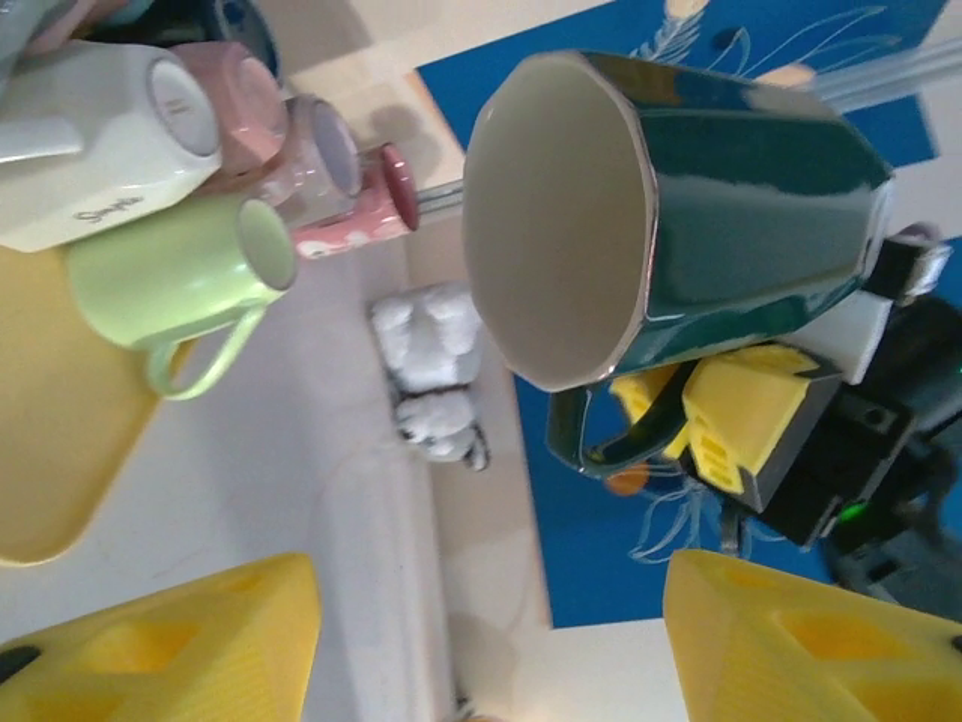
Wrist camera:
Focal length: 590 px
Which direction, right or left, do you sweep the light green mug near [172, 277] to get it closer to the gripper, as the camera sees it? right
Which half of the photo could you skip when looking for the pink mug near [238, 83], right or left? right
